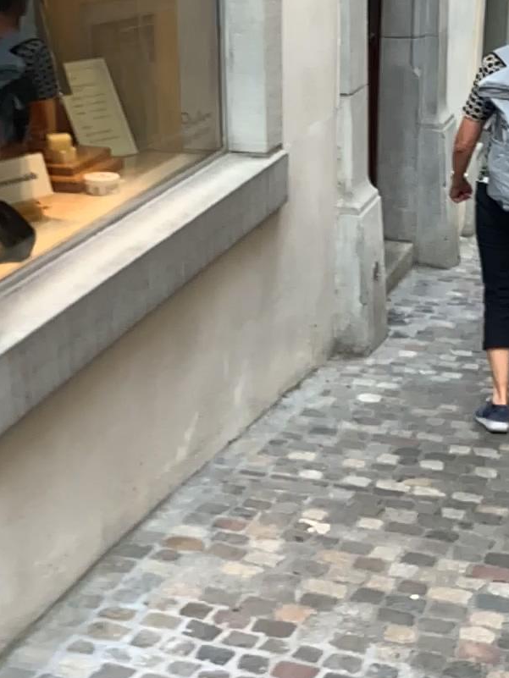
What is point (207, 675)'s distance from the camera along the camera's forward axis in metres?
3.01

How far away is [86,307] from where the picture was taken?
10.7 ft

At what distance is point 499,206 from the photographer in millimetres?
4721

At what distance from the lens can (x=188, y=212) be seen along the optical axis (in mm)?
4003

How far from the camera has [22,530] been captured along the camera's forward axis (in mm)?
3063

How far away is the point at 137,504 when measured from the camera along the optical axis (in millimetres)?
3778

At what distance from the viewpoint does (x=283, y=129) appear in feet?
16.2

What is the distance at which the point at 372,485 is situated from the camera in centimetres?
426

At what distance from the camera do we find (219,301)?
14.4ft
